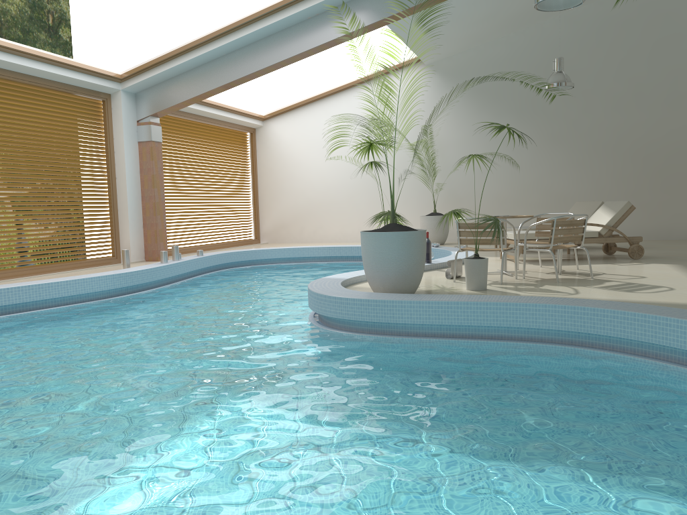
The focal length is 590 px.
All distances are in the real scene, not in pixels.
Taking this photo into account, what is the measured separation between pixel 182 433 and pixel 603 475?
2019mm

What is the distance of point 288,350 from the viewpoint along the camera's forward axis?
4.85m

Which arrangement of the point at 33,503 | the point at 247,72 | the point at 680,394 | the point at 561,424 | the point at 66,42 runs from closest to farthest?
1. the point at 33,503
2. the point at 561,424
3. the point at 680,394
4. the point at 247,72
5. the point at 66,42

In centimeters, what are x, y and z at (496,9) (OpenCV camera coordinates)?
(292, -476, 1139)

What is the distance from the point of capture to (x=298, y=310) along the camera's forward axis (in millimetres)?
6756

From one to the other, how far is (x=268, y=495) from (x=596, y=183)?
1223 cm

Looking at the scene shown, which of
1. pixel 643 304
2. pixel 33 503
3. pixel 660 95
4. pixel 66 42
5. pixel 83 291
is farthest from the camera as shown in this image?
pixel 66 42

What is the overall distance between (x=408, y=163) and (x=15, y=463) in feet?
40.3

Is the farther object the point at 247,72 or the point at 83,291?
the point at 247,72

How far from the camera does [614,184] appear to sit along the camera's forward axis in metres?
12.8

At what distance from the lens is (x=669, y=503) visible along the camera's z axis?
7.36 feet

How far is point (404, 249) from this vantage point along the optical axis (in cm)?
565

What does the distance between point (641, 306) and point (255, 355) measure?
2.97m

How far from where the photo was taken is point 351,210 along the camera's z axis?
1483 centimetres

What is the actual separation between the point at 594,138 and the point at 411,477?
12.0 m

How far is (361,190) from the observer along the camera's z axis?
1469 cm

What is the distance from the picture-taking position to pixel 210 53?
9.88 m

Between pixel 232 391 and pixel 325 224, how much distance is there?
37.5 ft

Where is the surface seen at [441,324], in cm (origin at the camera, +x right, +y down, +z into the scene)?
(83, 57, 505)

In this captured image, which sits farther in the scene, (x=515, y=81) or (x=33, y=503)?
(x=515, y=81)

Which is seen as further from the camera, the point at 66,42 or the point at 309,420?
the point at 66,42

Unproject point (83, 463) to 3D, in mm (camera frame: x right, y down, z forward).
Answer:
(-1209, 957, 2767)

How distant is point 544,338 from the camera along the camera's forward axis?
4860 mm
